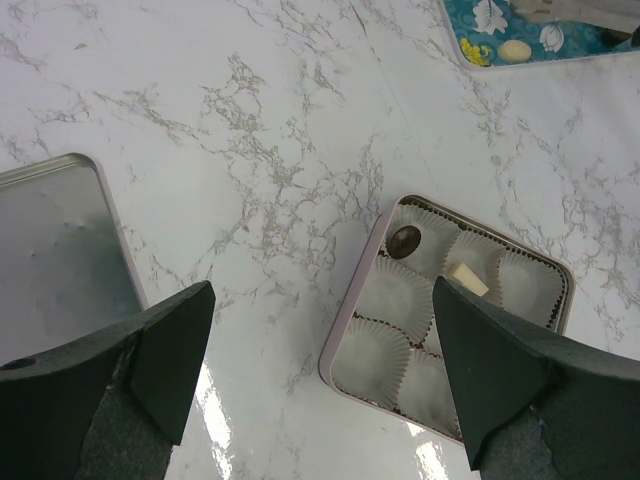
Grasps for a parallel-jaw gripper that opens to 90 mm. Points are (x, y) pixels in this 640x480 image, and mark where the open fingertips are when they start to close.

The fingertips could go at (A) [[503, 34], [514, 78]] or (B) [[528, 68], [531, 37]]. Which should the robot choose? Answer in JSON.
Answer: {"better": "A", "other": "slips"}

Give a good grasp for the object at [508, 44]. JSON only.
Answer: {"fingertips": [[504, 30], [525, 82]]}

